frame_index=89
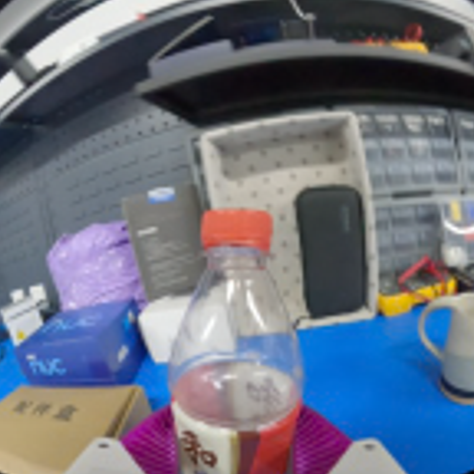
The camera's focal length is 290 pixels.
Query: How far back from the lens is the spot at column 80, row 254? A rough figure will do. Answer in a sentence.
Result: I'd say 0.51 meters.
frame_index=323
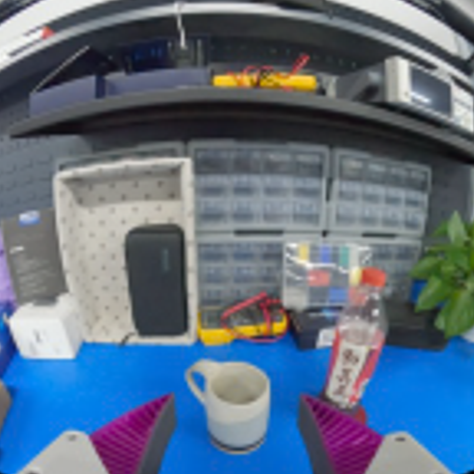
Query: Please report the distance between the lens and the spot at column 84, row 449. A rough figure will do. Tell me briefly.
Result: 0.07 meters or so.
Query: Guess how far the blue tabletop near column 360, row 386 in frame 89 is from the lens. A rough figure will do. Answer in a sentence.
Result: It's about 0.29 meters away.
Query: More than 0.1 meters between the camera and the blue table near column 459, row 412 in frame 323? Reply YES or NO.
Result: YES
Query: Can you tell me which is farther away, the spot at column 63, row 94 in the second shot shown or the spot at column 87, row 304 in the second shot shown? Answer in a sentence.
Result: The spot at column 87, row 304 in the second shot shown is further away.
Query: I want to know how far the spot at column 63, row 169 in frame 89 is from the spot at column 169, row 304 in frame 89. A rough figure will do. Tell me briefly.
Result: About 0.61 meters.
